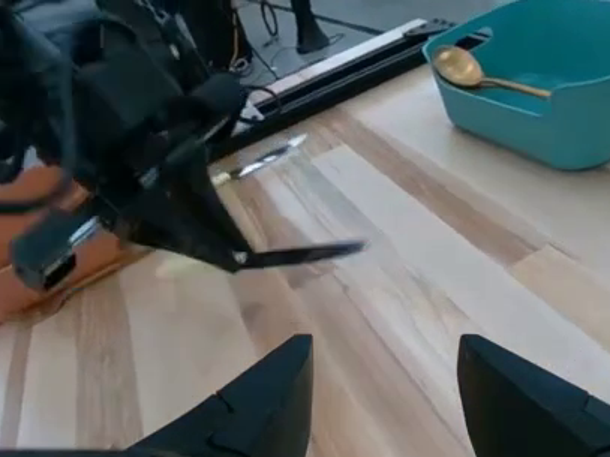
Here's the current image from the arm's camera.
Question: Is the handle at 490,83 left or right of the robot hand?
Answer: right

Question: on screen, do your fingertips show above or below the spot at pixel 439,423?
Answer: above

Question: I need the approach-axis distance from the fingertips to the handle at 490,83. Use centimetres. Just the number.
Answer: 40

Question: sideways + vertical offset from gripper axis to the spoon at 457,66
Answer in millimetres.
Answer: right: 96 / up: 75

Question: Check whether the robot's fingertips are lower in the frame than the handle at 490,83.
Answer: yes

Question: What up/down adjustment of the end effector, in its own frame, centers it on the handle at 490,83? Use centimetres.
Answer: up: 6

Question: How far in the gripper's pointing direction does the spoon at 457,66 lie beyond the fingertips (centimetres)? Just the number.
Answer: 40

